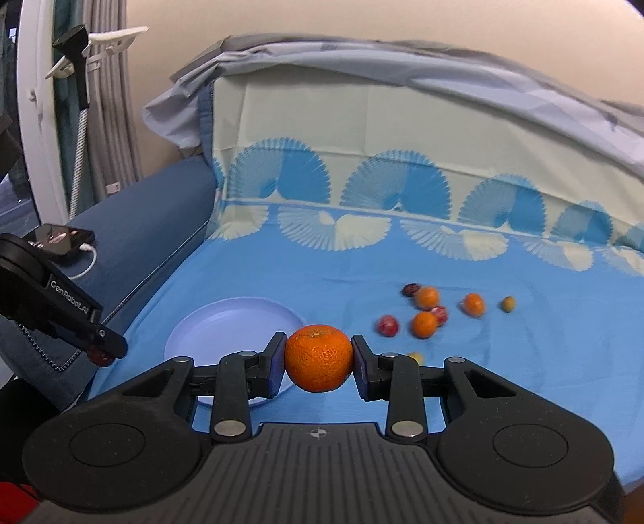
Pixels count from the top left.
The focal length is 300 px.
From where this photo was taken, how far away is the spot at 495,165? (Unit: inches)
Approximately 24.7 inches.

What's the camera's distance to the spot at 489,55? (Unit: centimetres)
Approximately 56.8 centimetres.

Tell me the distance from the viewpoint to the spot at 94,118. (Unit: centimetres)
Approximately 61.2 centimetres.

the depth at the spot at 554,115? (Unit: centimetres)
Approximately 52.3 centimetres.

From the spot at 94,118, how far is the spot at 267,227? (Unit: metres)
Approximately 0.644 metres.

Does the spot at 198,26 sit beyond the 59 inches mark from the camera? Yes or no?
No.

